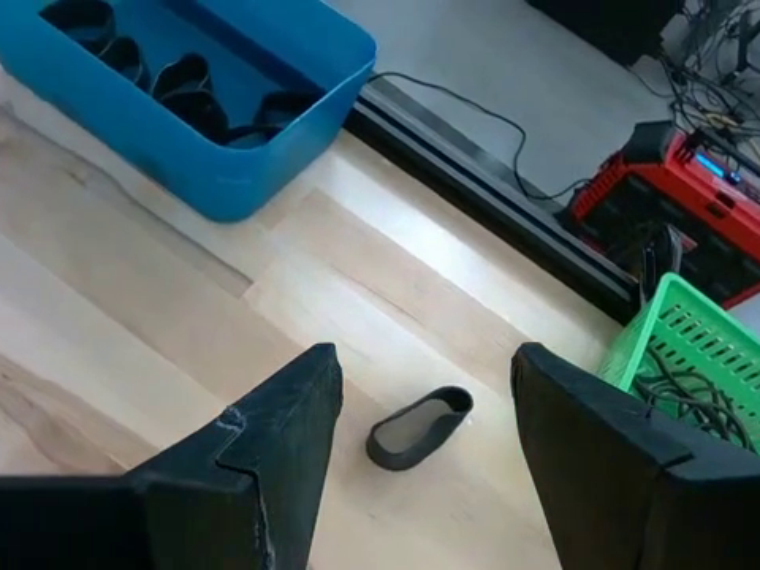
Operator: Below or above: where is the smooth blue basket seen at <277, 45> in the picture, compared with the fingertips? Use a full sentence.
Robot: In the picture, the smooth blue basket seen at <277, 45> is above the fingertips.
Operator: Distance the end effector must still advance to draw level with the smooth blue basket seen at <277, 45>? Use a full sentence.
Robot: The forward distance from the fingertips along the gripper's axis to the smooth blue basket seen at <277, 45> is 0.255 m.
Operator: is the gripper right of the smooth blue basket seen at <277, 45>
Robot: Yes.
